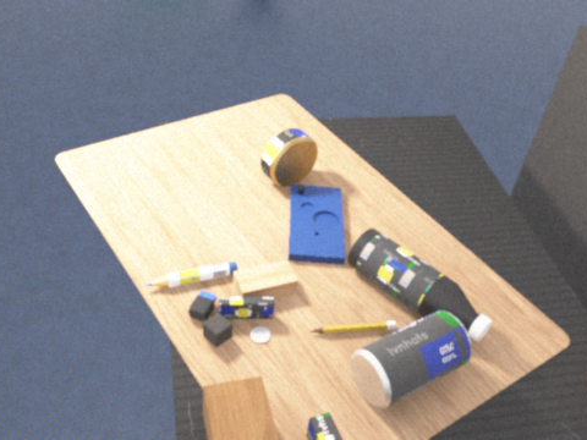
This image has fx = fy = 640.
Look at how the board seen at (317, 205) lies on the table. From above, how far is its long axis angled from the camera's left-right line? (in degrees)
89
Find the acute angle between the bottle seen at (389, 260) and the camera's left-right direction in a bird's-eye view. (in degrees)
44
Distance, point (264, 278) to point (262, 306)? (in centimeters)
5
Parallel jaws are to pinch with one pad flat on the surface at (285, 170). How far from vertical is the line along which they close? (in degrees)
90
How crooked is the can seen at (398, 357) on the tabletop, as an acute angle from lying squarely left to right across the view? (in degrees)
32
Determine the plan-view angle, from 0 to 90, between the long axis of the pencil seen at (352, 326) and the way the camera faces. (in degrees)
76
